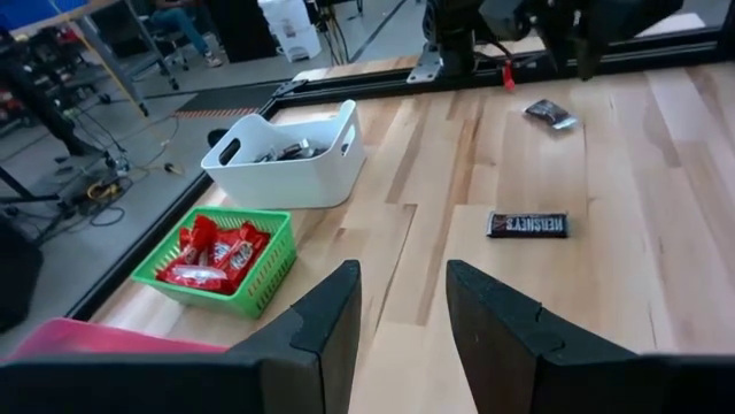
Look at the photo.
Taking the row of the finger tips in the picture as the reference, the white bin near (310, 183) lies above it.
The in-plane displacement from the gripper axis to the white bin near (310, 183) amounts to 8.4cm left and 6.7cm down.
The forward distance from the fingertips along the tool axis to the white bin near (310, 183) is 33.6cm.
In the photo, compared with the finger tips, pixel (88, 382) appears lower.
